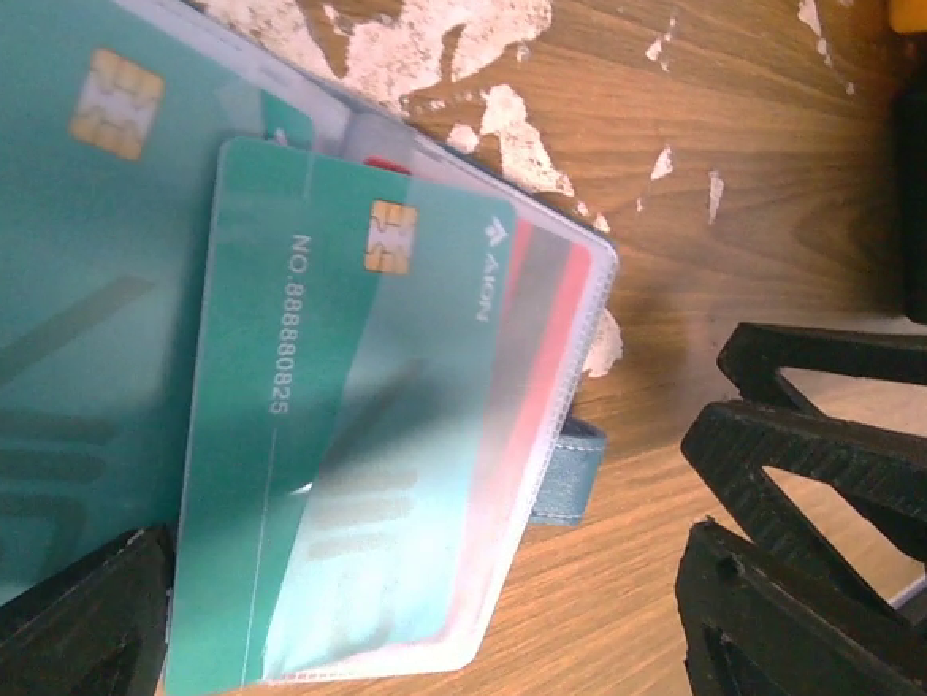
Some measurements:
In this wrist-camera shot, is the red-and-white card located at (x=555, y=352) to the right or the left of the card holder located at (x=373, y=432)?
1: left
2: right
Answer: 2
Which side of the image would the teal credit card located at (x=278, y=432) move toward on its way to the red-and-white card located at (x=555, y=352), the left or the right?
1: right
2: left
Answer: 1
